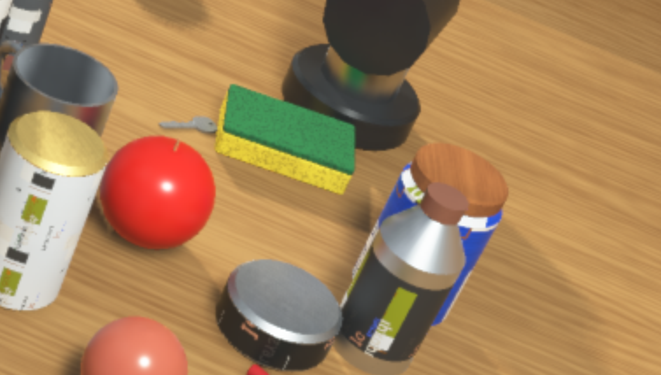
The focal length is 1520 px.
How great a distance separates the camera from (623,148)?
1536 mm

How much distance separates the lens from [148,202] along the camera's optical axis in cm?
105.5

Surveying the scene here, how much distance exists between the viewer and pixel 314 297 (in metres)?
1.074

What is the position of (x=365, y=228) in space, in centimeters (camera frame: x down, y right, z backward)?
(3.3, 2.8, -123.7)

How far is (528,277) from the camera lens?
1272mm

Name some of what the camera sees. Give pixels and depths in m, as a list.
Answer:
- bottle [402,283]: 1.045 m

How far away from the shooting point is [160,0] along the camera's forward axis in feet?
4.659

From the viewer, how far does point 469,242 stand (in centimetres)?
110.6

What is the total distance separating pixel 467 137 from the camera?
1.430 meters

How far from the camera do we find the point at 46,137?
947 millimetres

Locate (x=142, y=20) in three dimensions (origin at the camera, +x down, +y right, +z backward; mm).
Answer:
(-153, -171, -1377)
